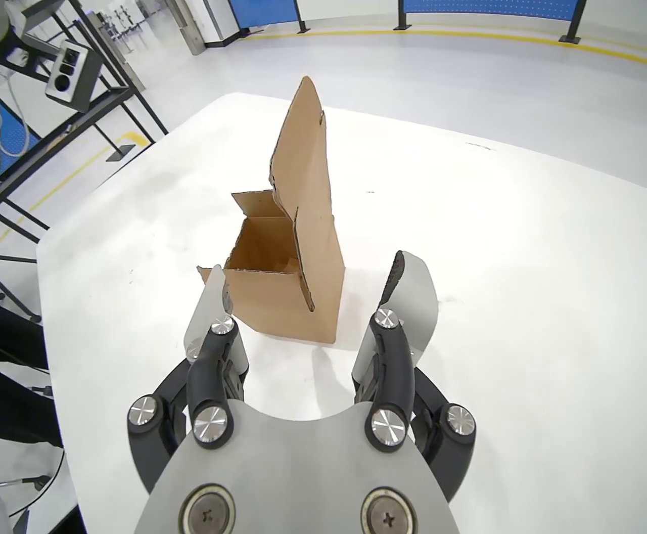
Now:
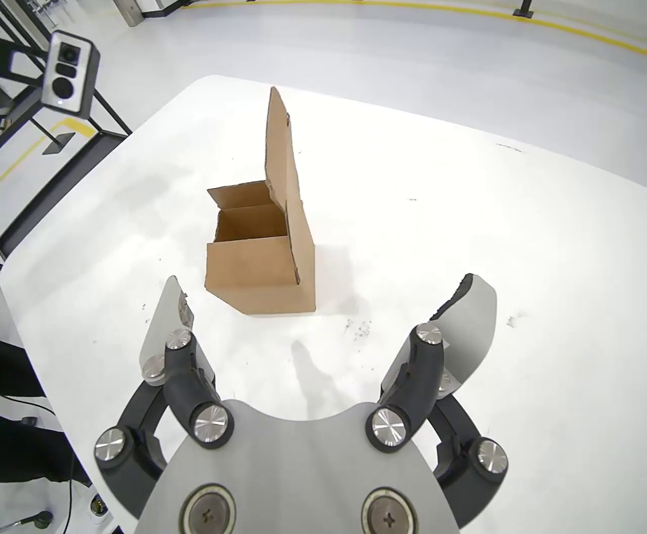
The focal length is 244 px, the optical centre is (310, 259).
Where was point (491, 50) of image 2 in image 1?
[530, 74]
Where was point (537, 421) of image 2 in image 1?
hidden
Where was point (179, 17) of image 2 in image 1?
[236, 48]
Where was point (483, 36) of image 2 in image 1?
[524, 61]
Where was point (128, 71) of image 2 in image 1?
[187, 94]
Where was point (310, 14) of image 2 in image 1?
[352, 44]
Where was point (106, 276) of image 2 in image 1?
[110, 251]
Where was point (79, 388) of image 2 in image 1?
[66, 336]
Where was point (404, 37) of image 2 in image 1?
[441, 63]
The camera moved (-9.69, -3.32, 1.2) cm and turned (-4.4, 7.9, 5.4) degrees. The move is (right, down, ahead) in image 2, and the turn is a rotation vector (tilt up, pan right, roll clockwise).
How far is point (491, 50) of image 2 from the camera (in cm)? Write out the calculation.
In image 1: (530, 74)
Lens distortion: too large to triangulate
Depth by eye ≈ 141.5 cm
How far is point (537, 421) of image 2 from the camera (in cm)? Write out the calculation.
In image 1: hidden, so can't triangulate
Depth by eye ≈ 17.4 cm
